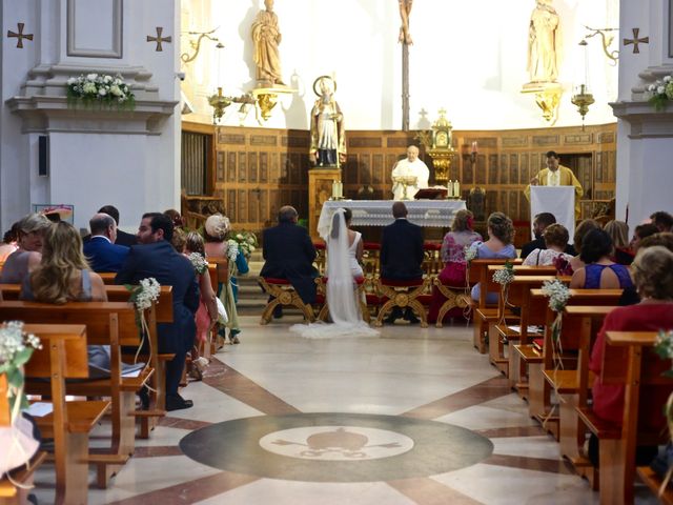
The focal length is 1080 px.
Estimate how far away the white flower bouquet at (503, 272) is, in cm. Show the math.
Edge pixels: (493, 280), (513, 265)
Real size ≈ 18.7 cm
Size in pixels = √((513 - 493)² + (280 - 265)²) = 25 px
Distance = focal length · real size / size in pixels = 1080 · 18.7 / 25 = 807.8 cm
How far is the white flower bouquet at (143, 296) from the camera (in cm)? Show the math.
Edge pixels: (129, 299), (160, 288)
Real size ≈ 18.6 cm
Size in pixels = √((160 - 129)² + (299 - 288)²) = 33 px
Distance = focal length · real size / size in pixels = 1080 · 18.6 / 33 = 608.7 cm
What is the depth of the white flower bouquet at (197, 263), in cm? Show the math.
Edge pixels: (191, 252), (203, 273)
Real size ≈ 18.9 cm
Size in pixels = √((203 - 191)² + (273 - 252)²) = 24 px
Distance = focal length · real size / size in pixels = 1080 · 18.9 / 24 = 850.5 cm
